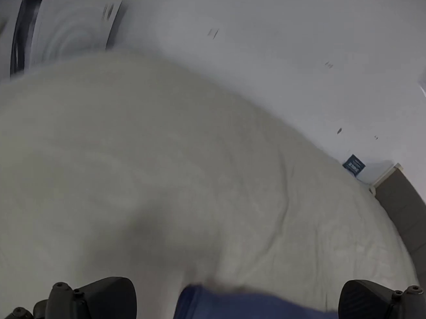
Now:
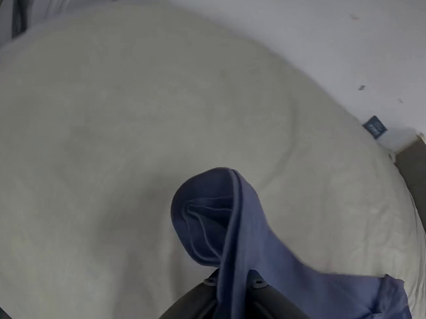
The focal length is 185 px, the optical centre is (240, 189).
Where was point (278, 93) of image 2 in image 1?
[269, 152]
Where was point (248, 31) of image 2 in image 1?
[234, 83]
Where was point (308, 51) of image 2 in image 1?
[290, 100]
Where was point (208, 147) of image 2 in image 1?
[220, 218]
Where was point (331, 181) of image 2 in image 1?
[321, 231]
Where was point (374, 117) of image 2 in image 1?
[353, 156]
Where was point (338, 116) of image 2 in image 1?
[321, 163]
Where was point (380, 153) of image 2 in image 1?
[361, 191]
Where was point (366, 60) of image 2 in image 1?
[343, 104]
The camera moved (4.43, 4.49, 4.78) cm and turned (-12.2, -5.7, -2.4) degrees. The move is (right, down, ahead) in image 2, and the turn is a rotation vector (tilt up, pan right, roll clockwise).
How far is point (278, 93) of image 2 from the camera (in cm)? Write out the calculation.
Same point in image 1: (269, 152)
Lens distortion: too large to triangulate
Depth by eye ≈ 48.7 cm
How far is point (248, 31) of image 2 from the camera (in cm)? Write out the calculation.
Same point in image 1: (234, 83)
Lens distortion: too large to triangulate
Depth by eye ≈ 75.5 cm
